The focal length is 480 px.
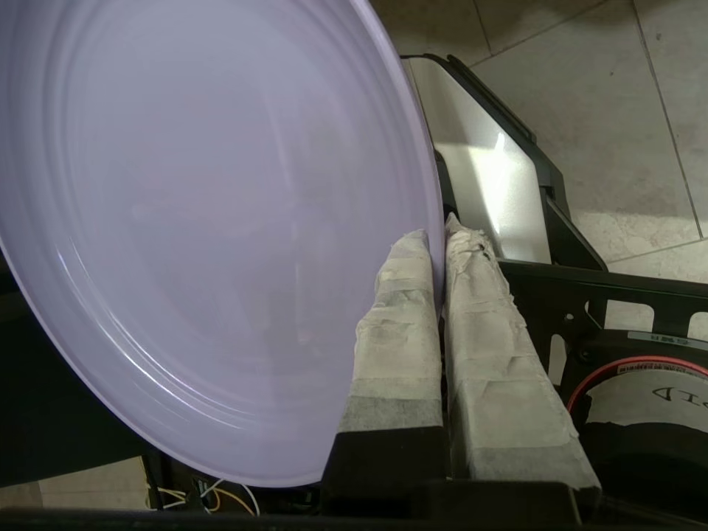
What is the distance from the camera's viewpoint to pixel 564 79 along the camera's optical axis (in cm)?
62.7

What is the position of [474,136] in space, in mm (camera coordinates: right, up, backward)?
(120, 127, -464)

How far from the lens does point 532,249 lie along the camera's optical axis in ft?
1.54

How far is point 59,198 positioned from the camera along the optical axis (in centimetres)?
21.4

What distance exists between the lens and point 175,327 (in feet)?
0.71

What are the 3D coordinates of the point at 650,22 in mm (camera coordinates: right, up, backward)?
(368, 302, -558)

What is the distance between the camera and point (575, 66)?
24.22 inches

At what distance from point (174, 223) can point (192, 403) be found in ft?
0.26

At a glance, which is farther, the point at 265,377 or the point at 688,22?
the point at 688,22

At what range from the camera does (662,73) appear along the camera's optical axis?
1.851ft

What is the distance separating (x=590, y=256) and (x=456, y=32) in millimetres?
415

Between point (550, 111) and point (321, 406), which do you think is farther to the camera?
point (550, 111)

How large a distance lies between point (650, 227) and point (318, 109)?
0.62 m

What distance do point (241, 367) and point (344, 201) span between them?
92 millimetres

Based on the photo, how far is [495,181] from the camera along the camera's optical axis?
466 millimetres

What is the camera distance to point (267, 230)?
181 millimetres

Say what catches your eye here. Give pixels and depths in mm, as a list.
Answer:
- lilac plate (183, 236): 201 mm

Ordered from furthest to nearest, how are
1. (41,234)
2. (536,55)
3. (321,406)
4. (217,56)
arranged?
(536,55) → (41,234) → (321,406) → (217,56)
